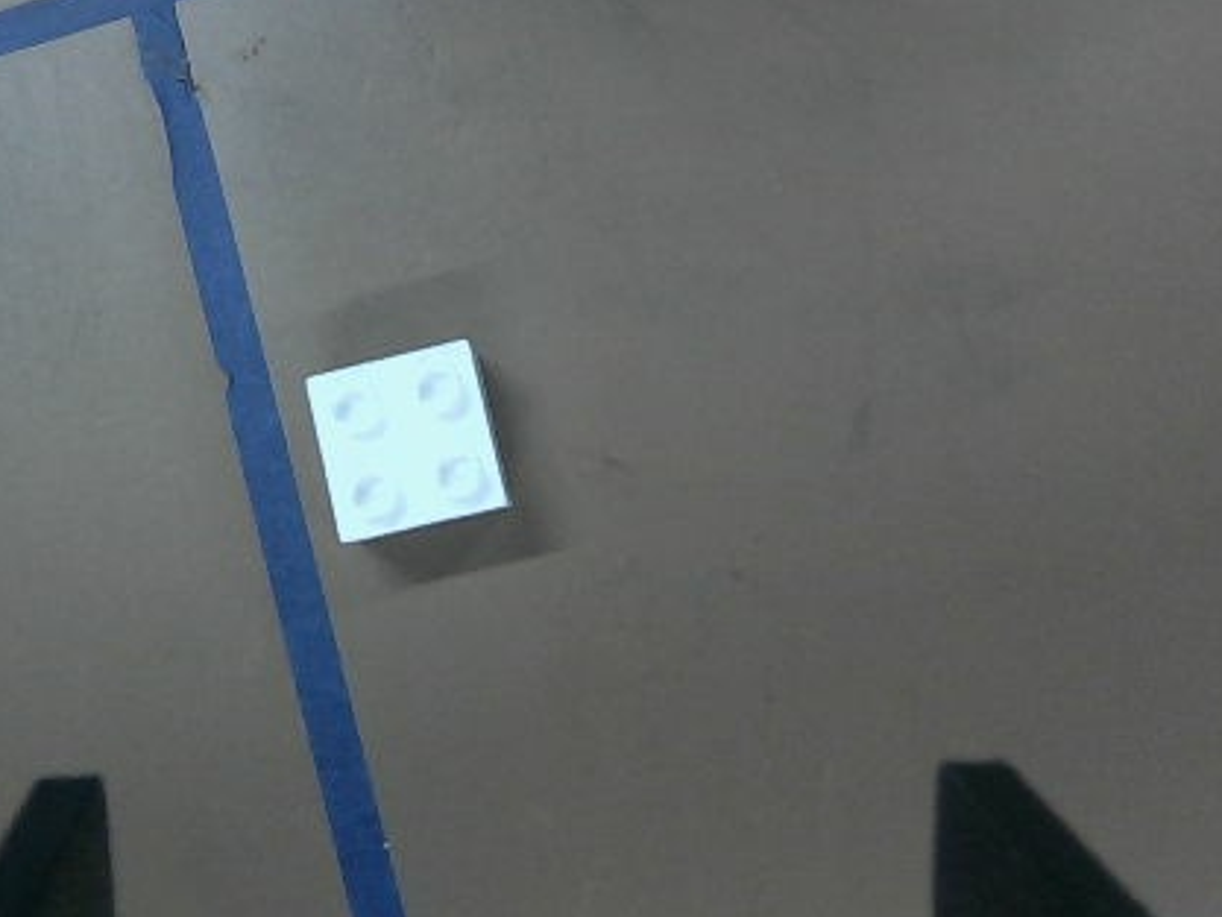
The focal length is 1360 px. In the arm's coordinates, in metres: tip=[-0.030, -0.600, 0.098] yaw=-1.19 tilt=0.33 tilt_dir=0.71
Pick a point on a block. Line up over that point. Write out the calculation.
Block: at (402, 423)
Spot straight below the gripper: (541, 721)
Offset right in the picture ≈ -0.023 m
Offset up in the picture ≈ 0.056 m
Picture right, in the arm's axes = (cos(yaw), sin(yaw)) = (cos(-1.19), sin(-1.19)) = (0.372, -0.928)
Picture up, in the arm's axes = (-sin(yaw), cos(yaw)) = (0.928, 0.372)
Move = offset right × picture right + offset up × picture up = -0.023 × (0.372, -0.928) + 0.056 × (0.928, 0.372) = (0.043, 0.042) m
Target = tip + move = (-0.030, -0.600) + (0.043, 0.042) = (0.013, -0.558) m
Distance to move = √(0.043² + 0.042²) = 0.060 m
Already lined up (within 0.02 m)? 0.060 ≥ 0.02, so no
